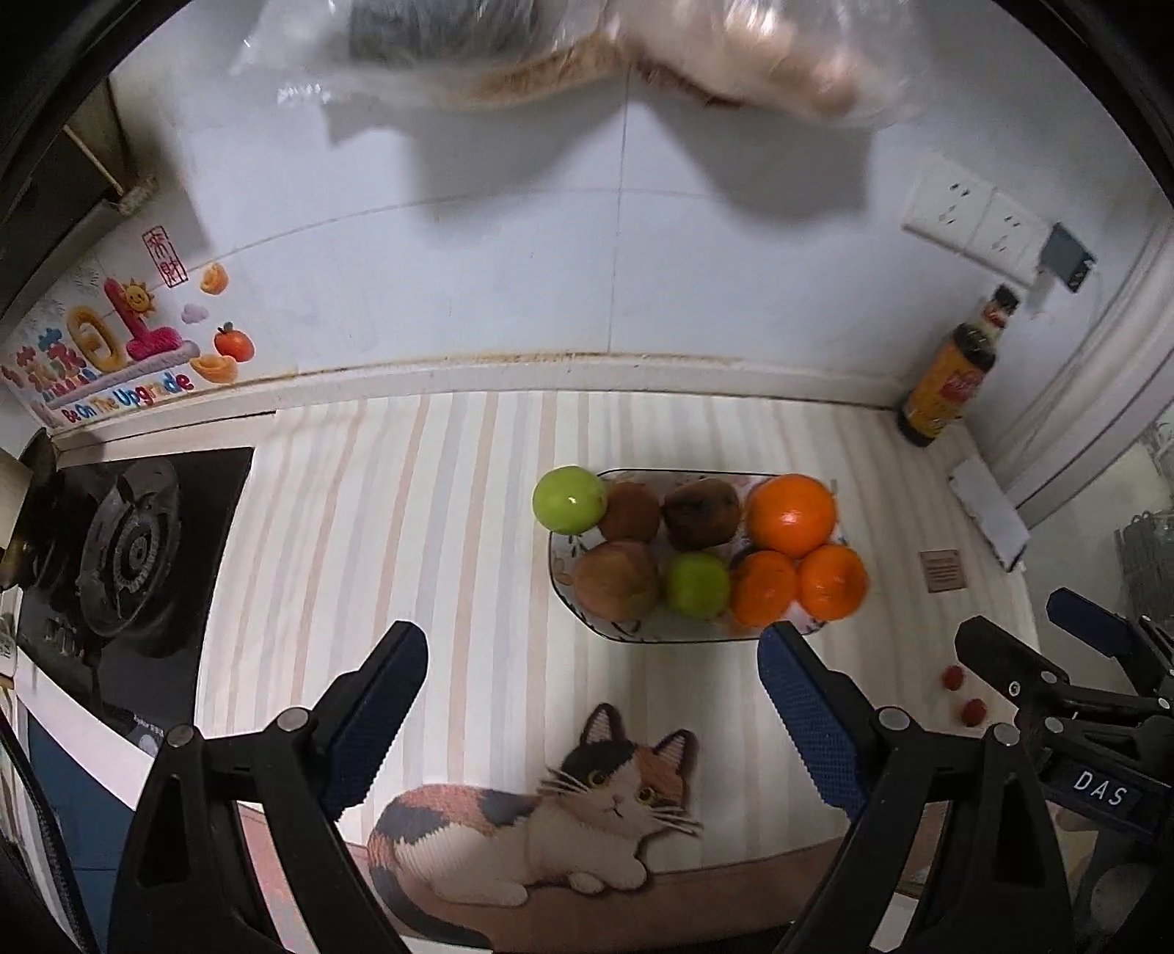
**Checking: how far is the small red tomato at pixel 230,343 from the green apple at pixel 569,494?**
453 millimetres

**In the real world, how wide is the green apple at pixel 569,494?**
57 millimetres

